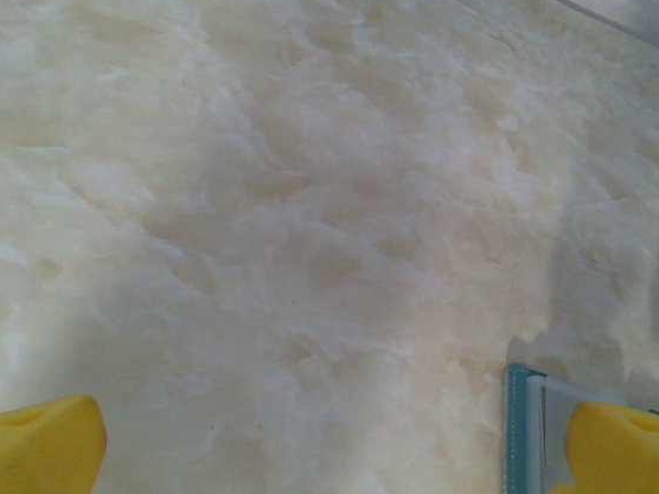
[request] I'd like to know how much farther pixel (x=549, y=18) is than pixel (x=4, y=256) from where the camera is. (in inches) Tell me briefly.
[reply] Pixel (x=549, y=18) sits 10.6 inches further back.
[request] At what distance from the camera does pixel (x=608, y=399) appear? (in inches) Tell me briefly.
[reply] About 10.8 inches from the camera.
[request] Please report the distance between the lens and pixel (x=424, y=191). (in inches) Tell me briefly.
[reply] 12.1 inches or so.
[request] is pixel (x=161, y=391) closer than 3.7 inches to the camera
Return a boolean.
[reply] false
